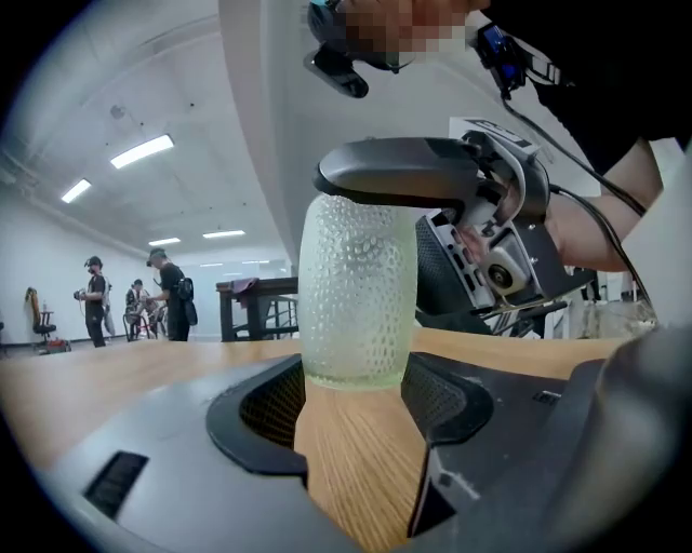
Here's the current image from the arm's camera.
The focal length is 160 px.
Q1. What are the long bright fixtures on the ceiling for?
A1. Lighting the room

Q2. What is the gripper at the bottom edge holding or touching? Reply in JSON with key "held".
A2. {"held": "textured translucent glass vessel"}

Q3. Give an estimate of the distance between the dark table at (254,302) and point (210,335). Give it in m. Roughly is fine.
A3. 4.6 m

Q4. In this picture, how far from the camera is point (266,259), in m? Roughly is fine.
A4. 4.9 m

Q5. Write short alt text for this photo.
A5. Wide-angle view from a gripper in a white room, with a second handheld device nearby and people in the background.

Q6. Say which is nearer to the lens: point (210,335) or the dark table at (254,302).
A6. the dark table at (254,302)

